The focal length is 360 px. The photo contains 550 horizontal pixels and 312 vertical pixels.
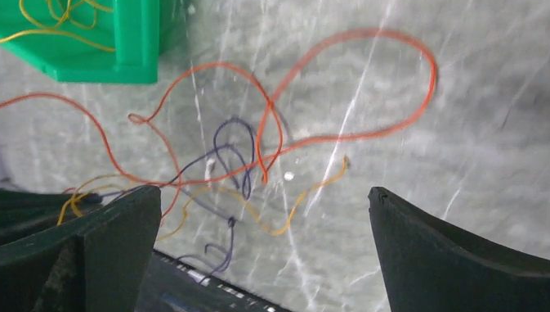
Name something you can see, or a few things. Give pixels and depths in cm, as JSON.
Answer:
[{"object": "green bin", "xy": [138, 25], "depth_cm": 24.3}]

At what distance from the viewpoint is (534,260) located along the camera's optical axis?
7.2 cm

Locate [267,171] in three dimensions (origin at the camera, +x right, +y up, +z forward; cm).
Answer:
(-0.6, -1.2, 27.5)

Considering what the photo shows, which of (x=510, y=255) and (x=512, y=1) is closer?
(x=510, y=255)

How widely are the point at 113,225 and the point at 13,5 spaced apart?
31.7 cm

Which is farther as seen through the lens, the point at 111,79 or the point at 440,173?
the point at 111,79

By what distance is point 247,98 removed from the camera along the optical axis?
260 mm

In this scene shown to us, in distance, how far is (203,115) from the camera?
29.2 centimetres

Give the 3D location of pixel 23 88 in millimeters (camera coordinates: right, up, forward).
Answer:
(-336, 90, 469)

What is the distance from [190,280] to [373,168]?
0.27 meters

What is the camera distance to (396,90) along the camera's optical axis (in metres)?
0.20

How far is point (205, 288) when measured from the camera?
387 mm

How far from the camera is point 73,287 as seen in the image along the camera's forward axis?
0.09 m

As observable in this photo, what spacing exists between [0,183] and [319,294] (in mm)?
648

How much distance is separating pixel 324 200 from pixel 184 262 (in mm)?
213

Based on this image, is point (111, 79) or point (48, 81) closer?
point (111, 79)

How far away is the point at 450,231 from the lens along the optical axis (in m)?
0.09

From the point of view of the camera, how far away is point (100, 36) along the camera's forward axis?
0.31 meters
